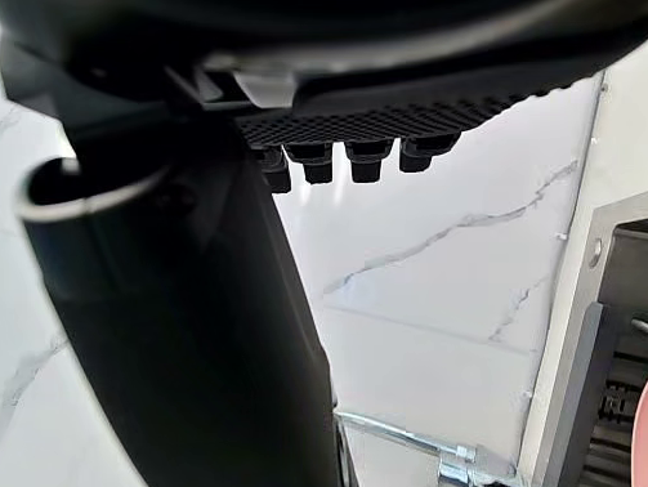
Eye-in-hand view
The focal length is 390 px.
Question: How far away from the viewer does the point at (589,237) sit (inches)?
Answer: 15.7

Question: The point at (72,401) and the point at (327,253): distance (inches)?
Answer: 22.8

Question: What's the depth to the point at (286,58) (inches)?
Answer: 2.0

